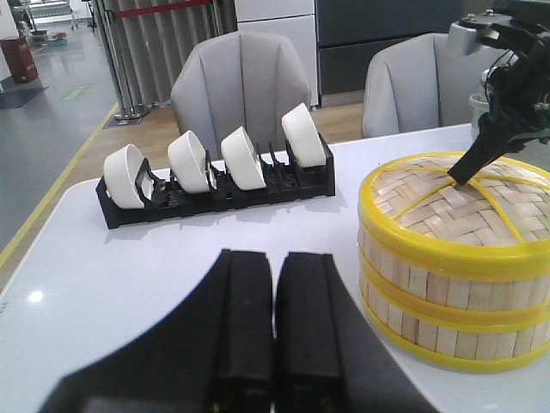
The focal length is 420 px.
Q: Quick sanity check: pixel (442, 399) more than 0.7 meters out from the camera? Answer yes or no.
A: No.
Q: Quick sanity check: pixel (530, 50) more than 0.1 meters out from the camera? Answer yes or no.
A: Yes.
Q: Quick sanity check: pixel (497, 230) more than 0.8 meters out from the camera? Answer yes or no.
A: No.
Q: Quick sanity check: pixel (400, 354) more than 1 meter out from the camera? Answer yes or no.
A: No.
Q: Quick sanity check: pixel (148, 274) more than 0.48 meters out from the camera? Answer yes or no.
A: Yes.
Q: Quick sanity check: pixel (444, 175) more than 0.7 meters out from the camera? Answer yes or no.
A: No.
